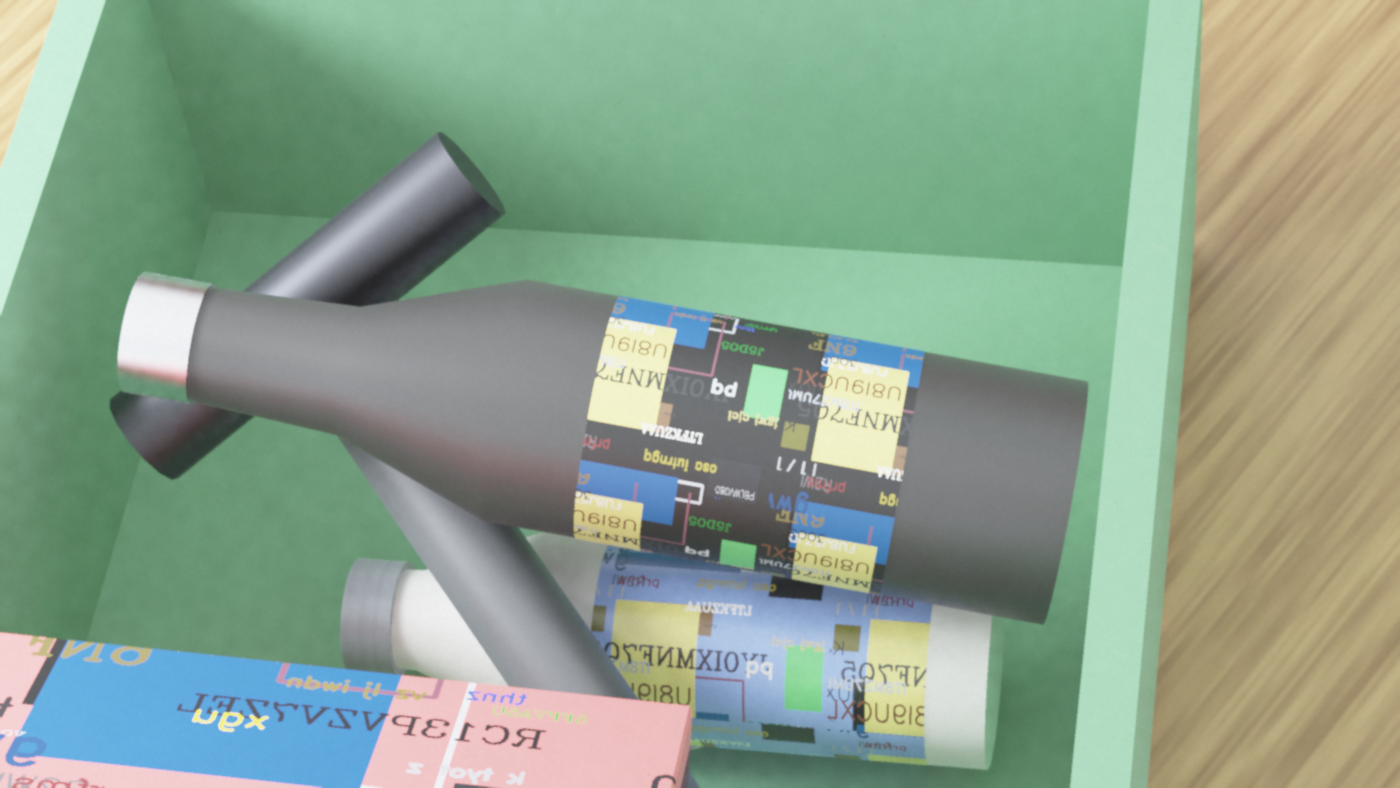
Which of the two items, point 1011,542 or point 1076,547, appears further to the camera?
point 1076,547

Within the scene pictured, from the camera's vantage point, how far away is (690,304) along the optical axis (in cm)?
101.1

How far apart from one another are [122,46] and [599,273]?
15.4cm

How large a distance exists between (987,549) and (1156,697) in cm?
11.5

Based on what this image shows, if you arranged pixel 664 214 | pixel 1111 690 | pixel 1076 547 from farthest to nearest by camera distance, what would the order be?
1. pixel 664 214
2. pixel 1076 547
3. pixel 1111 690

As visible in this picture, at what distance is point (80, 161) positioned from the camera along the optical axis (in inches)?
36.62

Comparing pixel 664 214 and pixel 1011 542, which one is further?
pixel 664 214

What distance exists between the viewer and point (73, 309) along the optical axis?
933mm

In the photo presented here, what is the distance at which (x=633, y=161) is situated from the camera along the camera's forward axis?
3.282 feet

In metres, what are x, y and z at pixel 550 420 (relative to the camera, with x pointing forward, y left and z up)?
(0.834, 0.035, -0.006)

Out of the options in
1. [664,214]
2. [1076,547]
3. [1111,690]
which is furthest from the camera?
[664,214]

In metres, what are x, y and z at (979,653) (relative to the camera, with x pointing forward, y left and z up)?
(0.873, -0.069, -0.064)

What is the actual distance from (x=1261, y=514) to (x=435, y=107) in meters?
0.255

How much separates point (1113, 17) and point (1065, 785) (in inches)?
7.85

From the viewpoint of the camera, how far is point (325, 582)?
3.167ft

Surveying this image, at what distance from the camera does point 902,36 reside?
3.088ft

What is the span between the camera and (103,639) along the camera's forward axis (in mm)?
961

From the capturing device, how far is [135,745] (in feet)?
2.600

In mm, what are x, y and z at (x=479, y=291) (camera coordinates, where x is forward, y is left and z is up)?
(856, 53, 25)

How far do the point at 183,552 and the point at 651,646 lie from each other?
0.159m

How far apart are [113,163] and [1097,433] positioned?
277mm

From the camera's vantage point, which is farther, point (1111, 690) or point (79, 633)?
point (79, 633)

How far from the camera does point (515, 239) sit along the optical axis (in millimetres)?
1032
